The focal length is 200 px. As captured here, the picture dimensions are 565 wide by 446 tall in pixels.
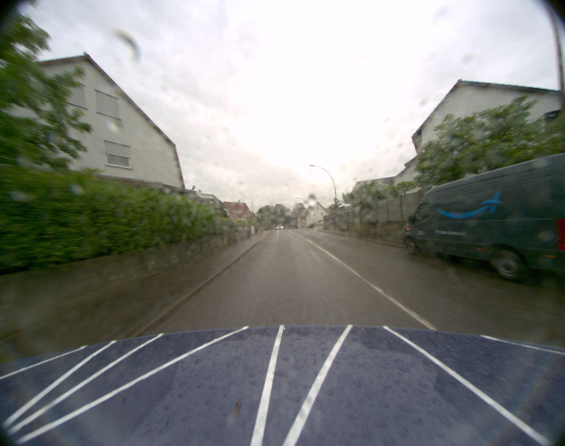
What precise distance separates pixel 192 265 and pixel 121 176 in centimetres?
796

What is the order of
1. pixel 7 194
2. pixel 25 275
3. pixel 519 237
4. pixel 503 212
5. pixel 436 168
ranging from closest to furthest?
pixel 7 194 < pixel 25 275 < pixel 519 237 < pixel 503 212 < pixel 436 168

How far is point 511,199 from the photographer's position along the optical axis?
438cm

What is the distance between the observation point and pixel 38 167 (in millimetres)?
3626

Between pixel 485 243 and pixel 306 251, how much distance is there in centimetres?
746

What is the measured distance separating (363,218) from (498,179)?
16657 millimetres

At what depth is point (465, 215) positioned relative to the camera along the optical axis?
5532mm

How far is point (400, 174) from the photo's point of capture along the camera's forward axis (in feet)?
73.4

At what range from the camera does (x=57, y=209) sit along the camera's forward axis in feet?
10.9

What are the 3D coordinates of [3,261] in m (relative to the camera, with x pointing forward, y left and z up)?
(2.68, 3.72, -0.51)

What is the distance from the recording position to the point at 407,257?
846cm

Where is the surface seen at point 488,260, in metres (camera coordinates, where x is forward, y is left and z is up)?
(5.07, -5.20, -0.95)

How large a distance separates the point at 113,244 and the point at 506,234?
877 cm

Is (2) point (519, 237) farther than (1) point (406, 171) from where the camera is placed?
No

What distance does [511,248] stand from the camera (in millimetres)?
4431

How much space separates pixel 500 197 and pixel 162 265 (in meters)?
9.17

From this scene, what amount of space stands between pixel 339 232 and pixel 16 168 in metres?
25.5

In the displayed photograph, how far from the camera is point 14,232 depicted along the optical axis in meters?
2.88

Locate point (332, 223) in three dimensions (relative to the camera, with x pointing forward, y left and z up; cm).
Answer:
(3398, -853, -8)

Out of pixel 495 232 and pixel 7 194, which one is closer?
pixel 7 194

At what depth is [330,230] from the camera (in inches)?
1248

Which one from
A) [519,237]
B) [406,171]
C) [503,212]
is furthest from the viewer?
[406,171]
